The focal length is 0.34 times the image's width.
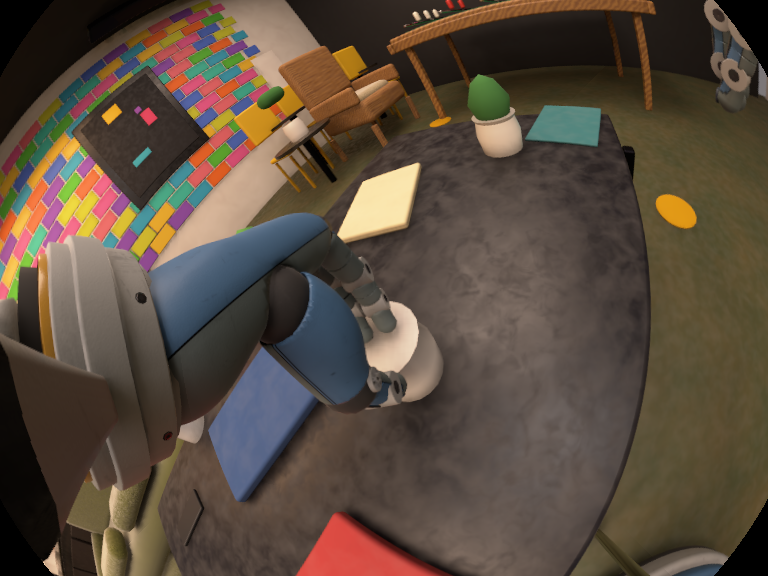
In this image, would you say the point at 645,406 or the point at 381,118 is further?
the point at 381,118

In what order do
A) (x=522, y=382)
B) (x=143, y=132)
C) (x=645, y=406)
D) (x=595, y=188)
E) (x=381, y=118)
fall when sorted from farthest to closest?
(x=381, y=118)
(x=143, y=132)
(x=645, y=406)
(x=595, y=188)
(x=522, y=382)

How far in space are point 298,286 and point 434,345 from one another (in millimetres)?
234

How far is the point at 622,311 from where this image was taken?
0.809 feet

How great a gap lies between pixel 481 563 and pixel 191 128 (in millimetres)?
3912

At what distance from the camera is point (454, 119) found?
201.8 centimetres

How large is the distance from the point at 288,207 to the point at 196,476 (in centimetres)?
261.8

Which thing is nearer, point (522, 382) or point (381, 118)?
point (522, 382)

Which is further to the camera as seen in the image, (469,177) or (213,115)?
(213,115)

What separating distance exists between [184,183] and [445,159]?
3217 mm

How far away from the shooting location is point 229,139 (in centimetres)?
266.1

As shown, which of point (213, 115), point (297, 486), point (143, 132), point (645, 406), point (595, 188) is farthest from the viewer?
point (213, 115)

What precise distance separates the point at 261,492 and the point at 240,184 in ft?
11.719

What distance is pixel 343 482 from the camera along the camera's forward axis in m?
0.301

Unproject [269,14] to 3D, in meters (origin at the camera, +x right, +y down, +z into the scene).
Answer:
(-1.855, -4.430, 2.309)

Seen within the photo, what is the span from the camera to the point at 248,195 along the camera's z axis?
3.086 m

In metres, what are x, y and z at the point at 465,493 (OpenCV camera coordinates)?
(0.094, 0.236, 0.229)

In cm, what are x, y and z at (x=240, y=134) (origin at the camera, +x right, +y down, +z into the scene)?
(-191.9, -205.3, 275.3)

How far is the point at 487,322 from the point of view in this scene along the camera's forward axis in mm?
349

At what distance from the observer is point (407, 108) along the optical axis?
296.6cm

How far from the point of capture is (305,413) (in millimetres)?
387

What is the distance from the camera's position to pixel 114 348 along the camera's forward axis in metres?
0.038

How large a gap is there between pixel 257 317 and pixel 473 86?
0.642m
